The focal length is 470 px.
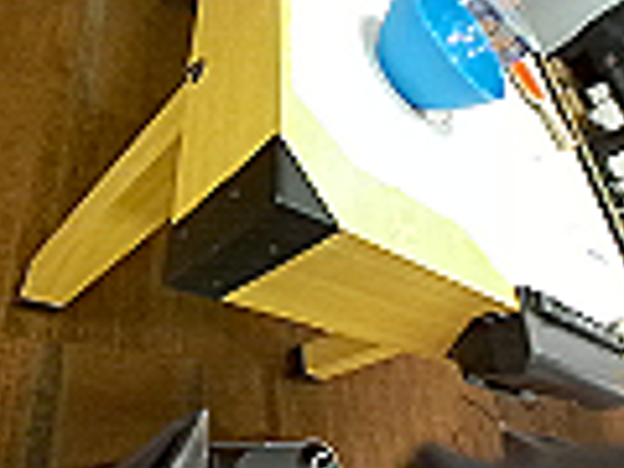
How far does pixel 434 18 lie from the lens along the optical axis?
1.723ft

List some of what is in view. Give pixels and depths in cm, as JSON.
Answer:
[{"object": "dark plastic-looking corner cap", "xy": [241, 231], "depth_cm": 29.0}]

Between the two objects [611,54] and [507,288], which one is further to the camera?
[611,54]

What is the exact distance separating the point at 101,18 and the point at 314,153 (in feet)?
4.181

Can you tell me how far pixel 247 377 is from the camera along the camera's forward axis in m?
1.136

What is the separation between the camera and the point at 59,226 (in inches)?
38.21

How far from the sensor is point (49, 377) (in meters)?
0.844

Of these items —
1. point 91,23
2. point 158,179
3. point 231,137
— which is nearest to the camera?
point 231,137

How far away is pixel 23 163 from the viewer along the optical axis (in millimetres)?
972

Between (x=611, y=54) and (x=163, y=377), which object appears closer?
(x=163, y=377)

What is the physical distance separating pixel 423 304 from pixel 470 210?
147 millimetres

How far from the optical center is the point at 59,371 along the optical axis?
86.0cm

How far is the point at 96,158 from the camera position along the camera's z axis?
3.602 ft

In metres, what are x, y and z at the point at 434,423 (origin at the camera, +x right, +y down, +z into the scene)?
(0.386, 0.606, 1.541)

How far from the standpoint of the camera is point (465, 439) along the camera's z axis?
5.280 feet

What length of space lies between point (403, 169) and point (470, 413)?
150.0 cm

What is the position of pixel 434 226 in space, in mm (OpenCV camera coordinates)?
(98, -6, 391)

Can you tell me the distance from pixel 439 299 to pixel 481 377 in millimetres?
99
